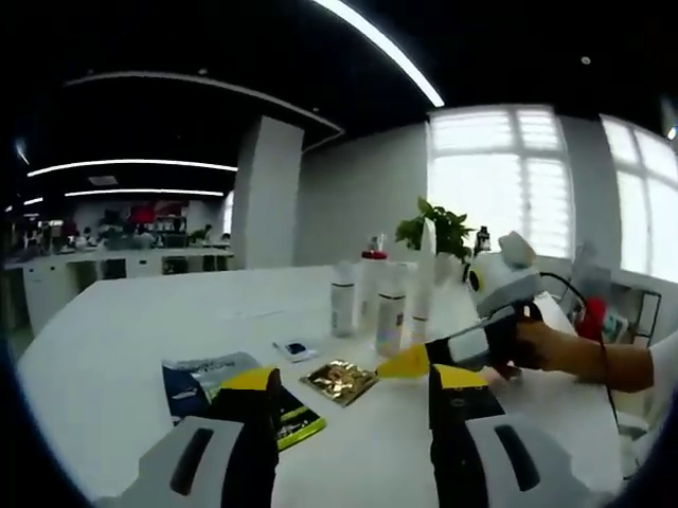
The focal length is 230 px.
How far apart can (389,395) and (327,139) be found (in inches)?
142.07

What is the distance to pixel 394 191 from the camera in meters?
2.600

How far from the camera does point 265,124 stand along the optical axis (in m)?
2.314

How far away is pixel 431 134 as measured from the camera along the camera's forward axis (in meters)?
2.225

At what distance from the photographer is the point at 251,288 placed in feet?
2.023

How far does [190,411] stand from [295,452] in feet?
0.323

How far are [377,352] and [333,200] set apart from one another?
3.205 meters

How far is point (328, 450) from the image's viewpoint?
0.124 meters

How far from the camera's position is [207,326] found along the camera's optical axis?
314mm

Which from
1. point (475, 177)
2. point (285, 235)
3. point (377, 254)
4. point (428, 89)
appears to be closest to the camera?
point (377, 254)

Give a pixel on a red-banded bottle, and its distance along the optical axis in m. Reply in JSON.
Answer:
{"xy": [370, 285], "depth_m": 0.396}

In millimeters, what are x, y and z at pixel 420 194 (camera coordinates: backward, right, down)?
(-2383, 796, -829)

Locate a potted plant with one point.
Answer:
(434,228)

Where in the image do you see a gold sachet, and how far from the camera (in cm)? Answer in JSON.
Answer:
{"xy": [339, 381], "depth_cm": 22.0}

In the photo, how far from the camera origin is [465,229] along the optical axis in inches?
37.11

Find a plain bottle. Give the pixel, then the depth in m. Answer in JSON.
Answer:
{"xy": [342, 297], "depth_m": 0.339}

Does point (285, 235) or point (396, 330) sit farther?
point (285, 235)

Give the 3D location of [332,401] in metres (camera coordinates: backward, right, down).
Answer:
(-0.185, -0.017, 0.128)

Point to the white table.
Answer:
(127, 339)

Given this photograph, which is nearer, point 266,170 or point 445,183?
point 445,183

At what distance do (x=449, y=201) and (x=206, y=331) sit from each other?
2425mm

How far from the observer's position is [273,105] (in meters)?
2.187

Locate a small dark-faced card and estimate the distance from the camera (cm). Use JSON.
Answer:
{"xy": [295, 348], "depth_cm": 29.0}
